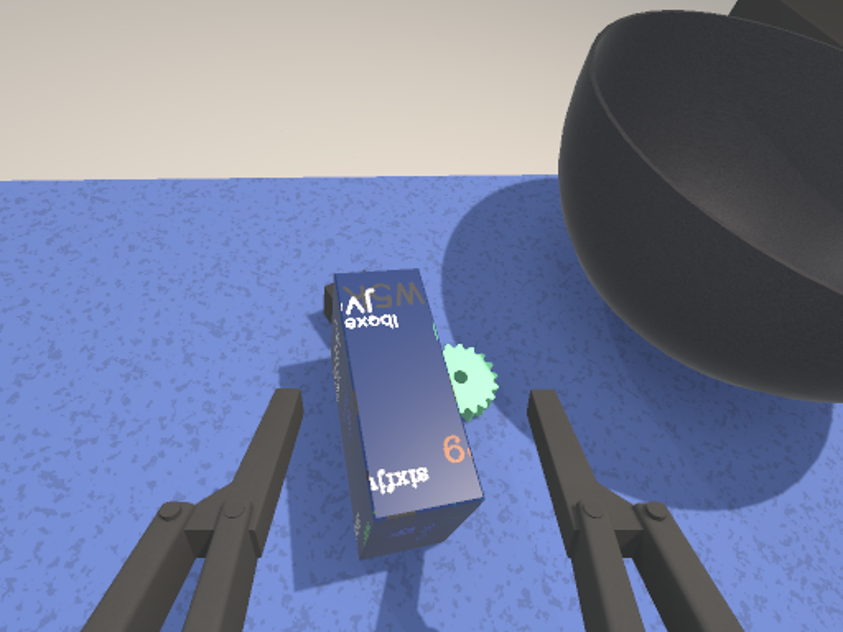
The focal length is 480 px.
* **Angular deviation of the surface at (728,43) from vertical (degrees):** 2
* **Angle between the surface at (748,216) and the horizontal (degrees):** 46
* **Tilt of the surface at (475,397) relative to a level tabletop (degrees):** 2
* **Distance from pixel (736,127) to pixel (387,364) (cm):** 31.2
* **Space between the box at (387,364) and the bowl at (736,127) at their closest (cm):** 8.1
